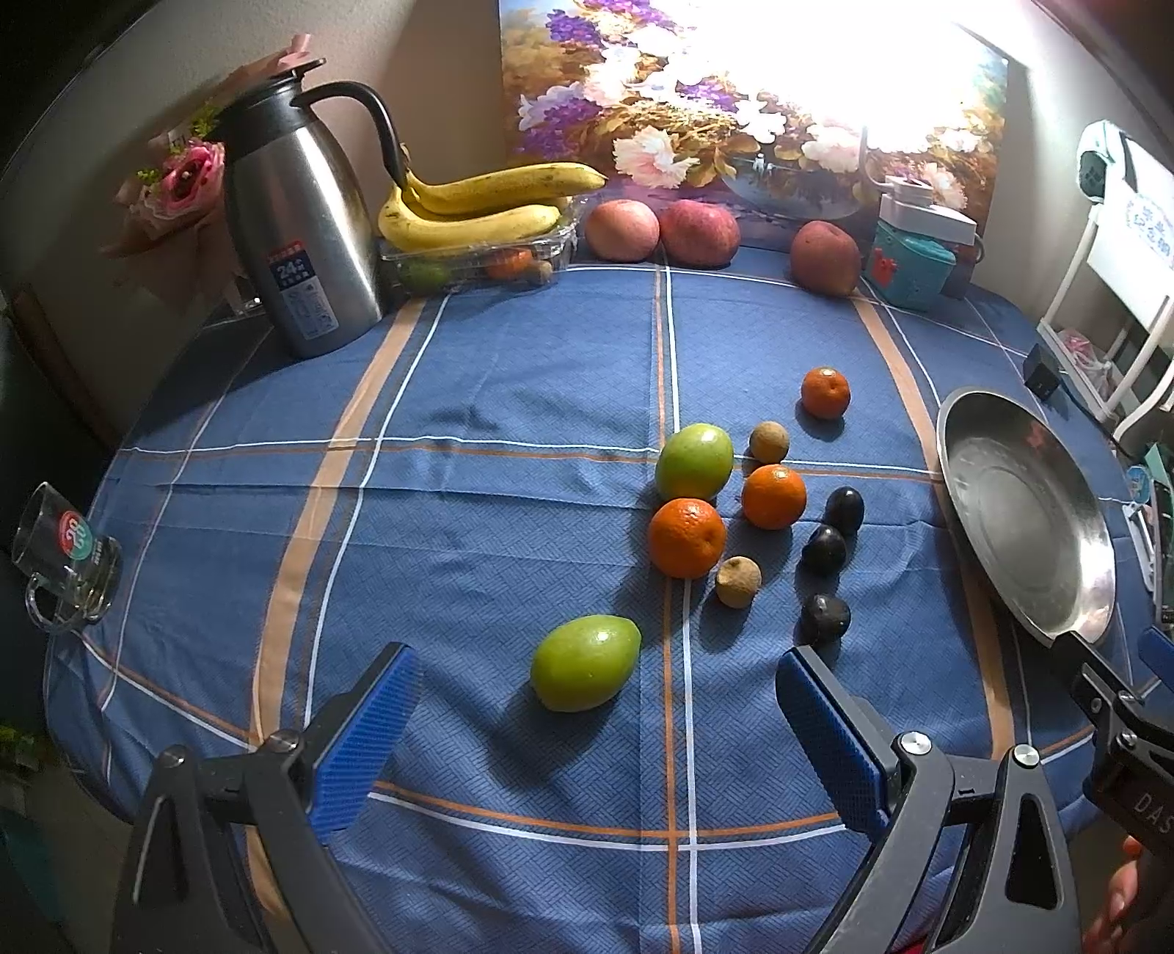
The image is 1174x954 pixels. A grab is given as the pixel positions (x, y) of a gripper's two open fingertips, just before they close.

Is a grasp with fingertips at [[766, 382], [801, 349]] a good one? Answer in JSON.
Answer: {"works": false, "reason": "misses"}

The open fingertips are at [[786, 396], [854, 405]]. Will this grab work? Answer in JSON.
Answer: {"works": true}

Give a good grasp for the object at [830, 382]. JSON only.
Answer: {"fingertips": [[787, 382], [856, 421]]}

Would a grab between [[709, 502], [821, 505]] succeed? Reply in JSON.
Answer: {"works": true}

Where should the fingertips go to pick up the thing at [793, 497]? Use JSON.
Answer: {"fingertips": [[756, 465], [782, 555]]}

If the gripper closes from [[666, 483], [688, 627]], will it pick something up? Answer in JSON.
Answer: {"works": true}

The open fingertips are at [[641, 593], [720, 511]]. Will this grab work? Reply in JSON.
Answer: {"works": true}

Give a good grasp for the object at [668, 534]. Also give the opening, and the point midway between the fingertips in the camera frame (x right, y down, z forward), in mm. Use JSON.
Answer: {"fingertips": [[675, 484], [682, 625]], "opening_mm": 81, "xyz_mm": [44, 17, 229]}

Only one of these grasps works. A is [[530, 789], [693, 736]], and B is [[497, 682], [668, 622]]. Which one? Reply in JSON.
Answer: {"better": "B", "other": "misses"}

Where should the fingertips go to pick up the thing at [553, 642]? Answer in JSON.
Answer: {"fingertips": [[511, 682], [664, 649]]}

